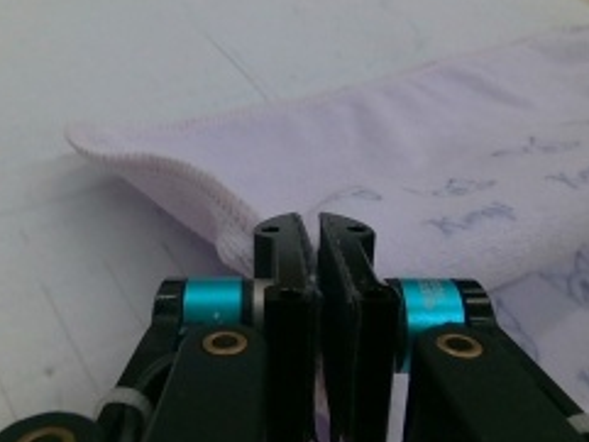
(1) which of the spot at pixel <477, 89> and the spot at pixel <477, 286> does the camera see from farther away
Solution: the spot at pixel <477, 89>
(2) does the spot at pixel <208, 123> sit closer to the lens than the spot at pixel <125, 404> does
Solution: no
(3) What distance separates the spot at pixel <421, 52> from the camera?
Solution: 31.0cm
